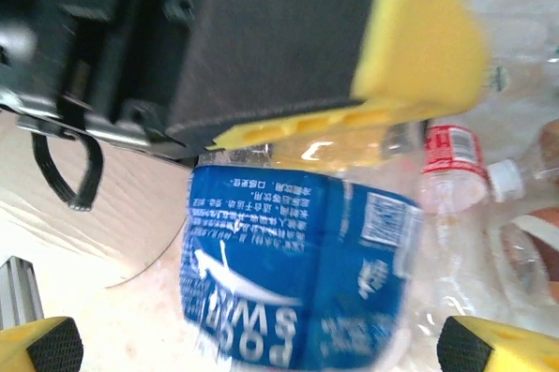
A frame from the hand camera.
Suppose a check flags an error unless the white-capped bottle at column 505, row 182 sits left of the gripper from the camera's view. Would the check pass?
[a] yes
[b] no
b

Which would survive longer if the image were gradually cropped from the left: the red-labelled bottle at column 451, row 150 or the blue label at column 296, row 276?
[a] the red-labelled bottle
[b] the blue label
a

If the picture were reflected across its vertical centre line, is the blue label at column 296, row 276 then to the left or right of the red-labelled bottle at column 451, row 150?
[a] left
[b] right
b

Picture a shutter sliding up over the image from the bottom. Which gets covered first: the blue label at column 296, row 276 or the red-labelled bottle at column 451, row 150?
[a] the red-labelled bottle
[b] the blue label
b

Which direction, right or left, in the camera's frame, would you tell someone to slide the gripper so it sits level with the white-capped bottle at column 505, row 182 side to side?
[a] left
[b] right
b

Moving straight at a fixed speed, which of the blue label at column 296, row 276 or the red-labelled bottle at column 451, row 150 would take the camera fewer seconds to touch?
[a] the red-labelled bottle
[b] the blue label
b

